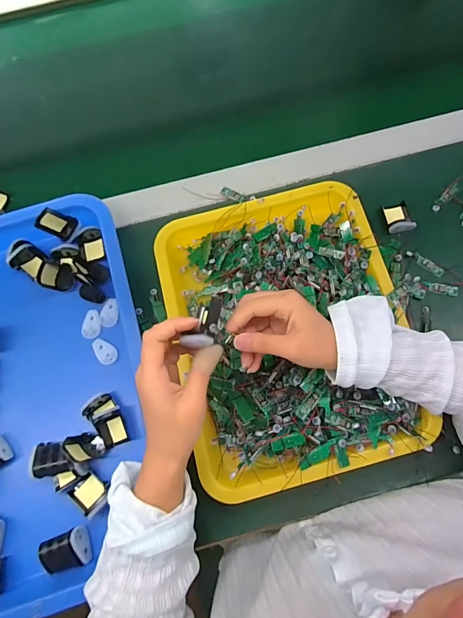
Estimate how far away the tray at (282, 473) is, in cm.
41.4
